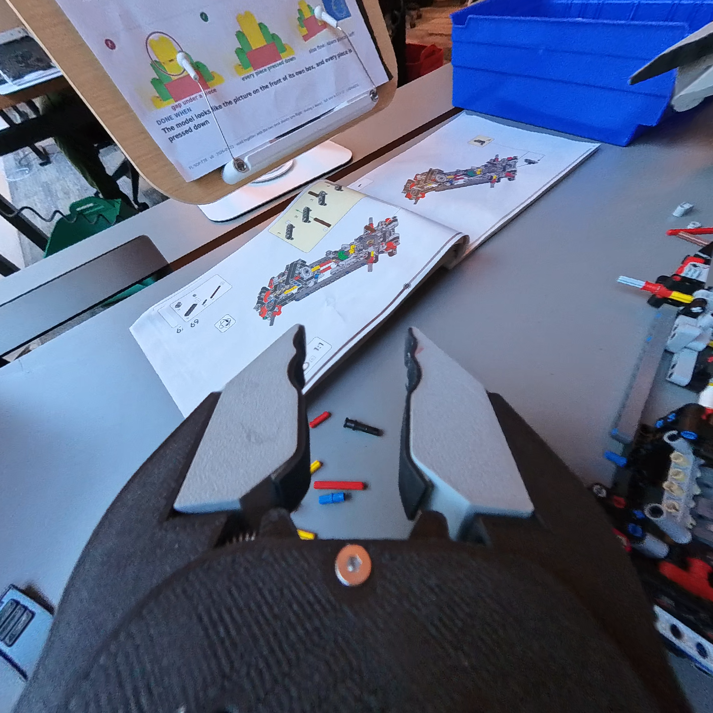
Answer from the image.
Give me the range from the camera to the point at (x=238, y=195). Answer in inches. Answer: It's 16.2 inches away.
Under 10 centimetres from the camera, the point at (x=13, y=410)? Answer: No
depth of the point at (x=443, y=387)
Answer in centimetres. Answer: It's roughly 9.4 centimetres from the lens.
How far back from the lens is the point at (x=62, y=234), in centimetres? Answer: It's about 141.1 centimetres away.
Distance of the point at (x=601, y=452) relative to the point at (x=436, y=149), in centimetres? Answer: About 40.4 centimetres, straight-line.
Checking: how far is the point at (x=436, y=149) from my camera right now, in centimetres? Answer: 40.1 centimetres.
